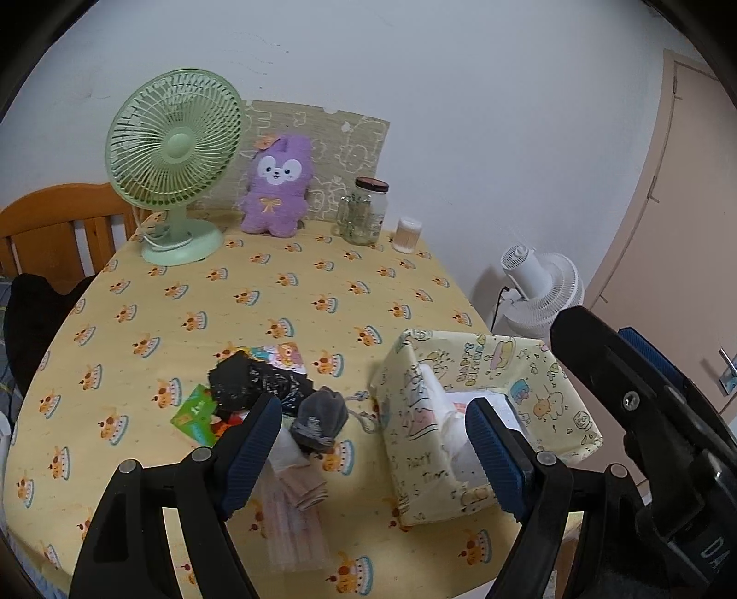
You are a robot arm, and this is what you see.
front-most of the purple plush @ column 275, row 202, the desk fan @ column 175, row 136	the desk fan
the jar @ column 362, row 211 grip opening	0.099 m
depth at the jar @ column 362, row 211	0.556 m
